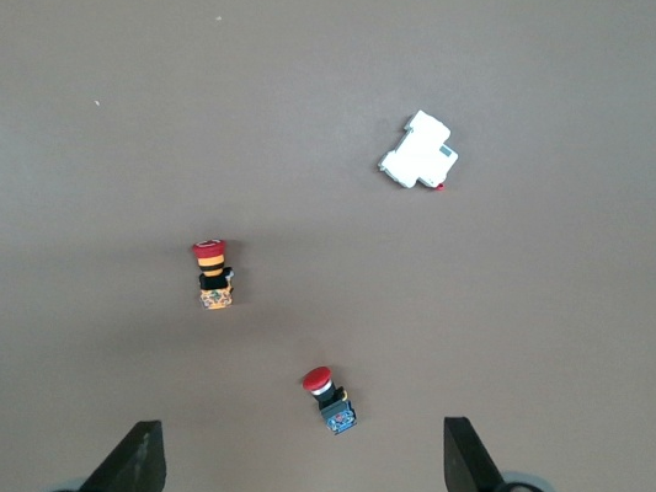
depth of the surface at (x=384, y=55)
21.4 inches
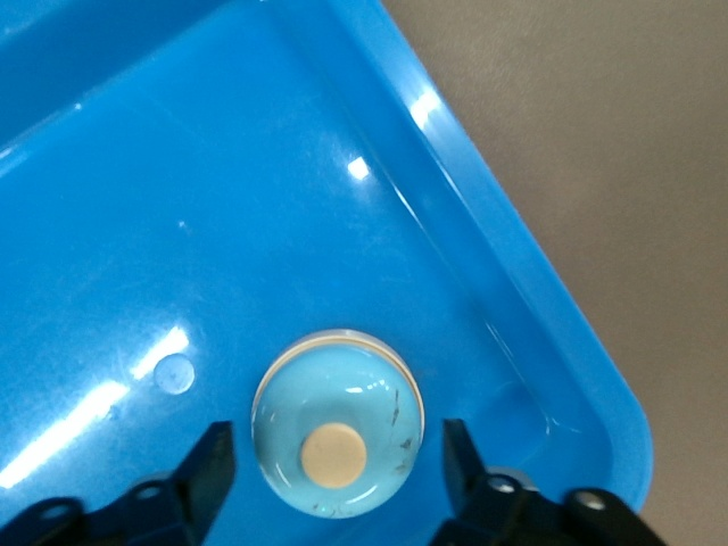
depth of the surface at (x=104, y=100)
6.6 inches
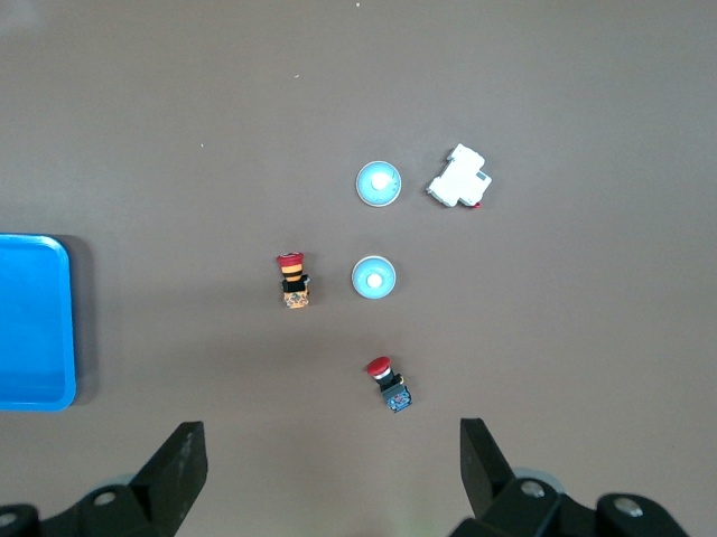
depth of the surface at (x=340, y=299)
25.6 inches
